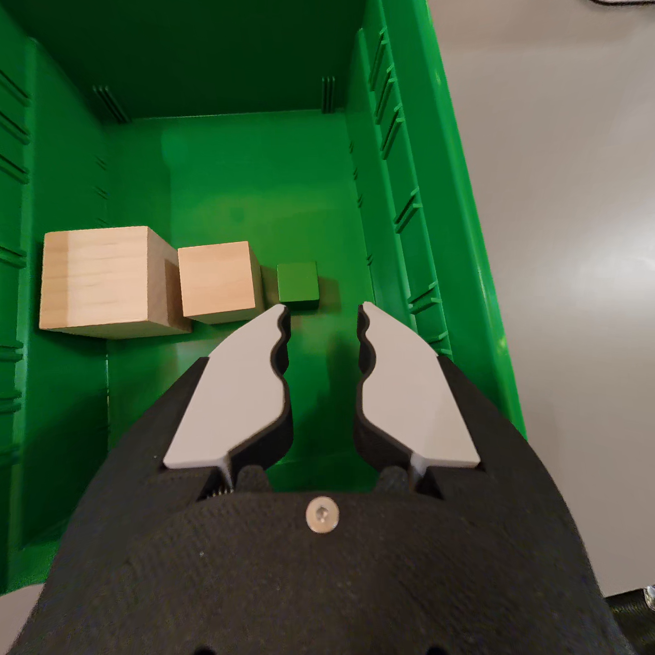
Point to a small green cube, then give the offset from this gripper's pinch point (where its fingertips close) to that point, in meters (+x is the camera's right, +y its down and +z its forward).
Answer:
[296,282], offset (-0.018, -0.018, 0.026)

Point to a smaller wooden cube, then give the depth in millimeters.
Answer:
(216, 278), 152 millimeters

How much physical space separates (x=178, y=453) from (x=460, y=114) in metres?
0.305

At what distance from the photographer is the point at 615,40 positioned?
254mm

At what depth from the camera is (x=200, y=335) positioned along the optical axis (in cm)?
18.7

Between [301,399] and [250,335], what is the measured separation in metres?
0.094

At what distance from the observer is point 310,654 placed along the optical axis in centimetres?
3.6

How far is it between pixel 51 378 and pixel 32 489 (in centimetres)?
5.2

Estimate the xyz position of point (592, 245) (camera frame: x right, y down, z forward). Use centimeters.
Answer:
(21.2, -6.6, 22.0)

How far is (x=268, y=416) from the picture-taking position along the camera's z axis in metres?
0.072

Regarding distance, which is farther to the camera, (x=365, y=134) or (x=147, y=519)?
(x=365, y=134)

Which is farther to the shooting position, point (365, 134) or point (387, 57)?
point (365, 134)

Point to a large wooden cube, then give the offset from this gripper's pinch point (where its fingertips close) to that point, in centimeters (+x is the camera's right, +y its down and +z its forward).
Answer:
(102, 279), offset (-11.2, -1.4, -0.6)

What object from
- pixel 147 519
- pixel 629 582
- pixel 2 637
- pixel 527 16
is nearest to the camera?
pixel 147 519

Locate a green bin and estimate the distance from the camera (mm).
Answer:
(407, 177), 137 mm

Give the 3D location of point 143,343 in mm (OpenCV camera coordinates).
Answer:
(-123, 10, 183)

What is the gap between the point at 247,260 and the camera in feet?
0.504

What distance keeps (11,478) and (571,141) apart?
16.90 inches

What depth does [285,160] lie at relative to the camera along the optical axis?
0.211m

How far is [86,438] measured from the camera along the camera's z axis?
0.522 ft

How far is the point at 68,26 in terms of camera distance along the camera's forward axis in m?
0.155
